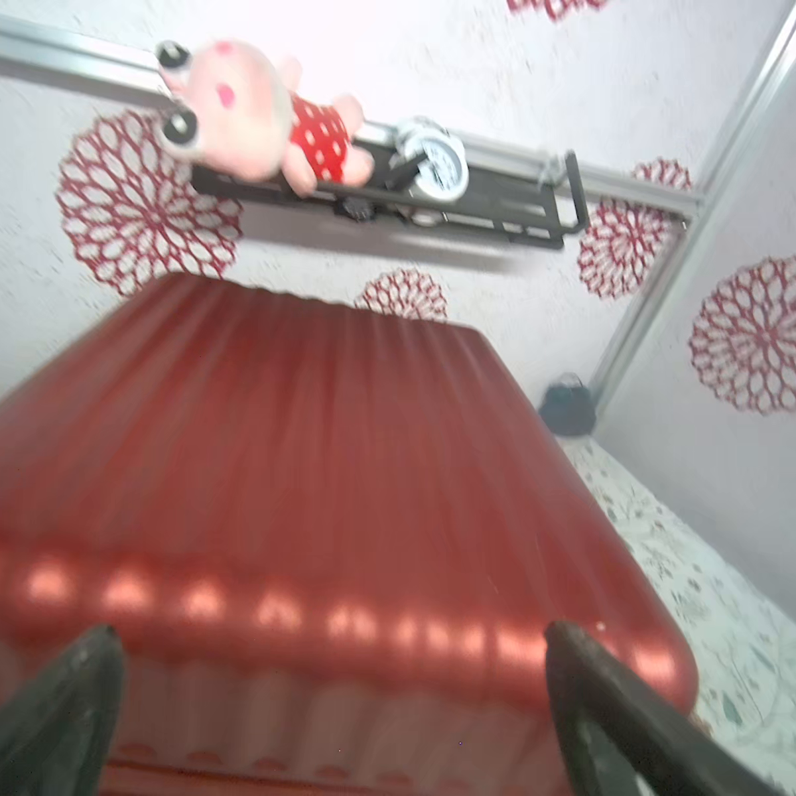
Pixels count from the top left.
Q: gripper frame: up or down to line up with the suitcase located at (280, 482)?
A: down
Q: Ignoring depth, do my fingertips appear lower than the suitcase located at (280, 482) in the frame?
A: yes
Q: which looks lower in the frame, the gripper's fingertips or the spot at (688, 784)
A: the spot at (688, 784)
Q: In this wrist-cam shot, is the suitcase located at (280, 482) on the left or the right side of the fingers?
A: left
